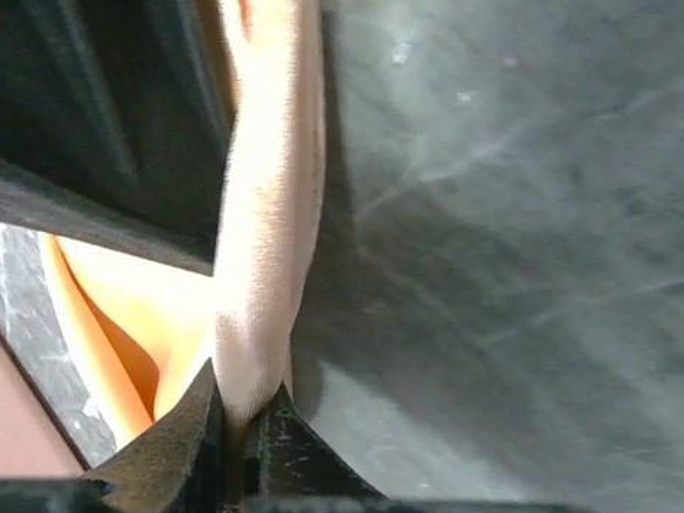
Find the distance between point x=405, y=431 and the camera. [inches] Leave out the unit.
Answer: 5.6
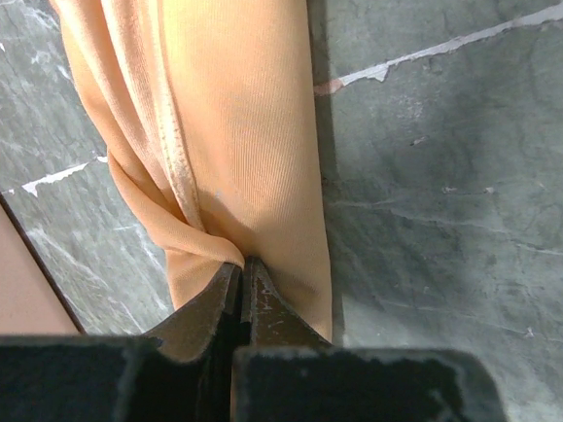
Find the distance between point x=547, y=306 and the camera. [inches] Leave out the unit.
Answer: 4.0
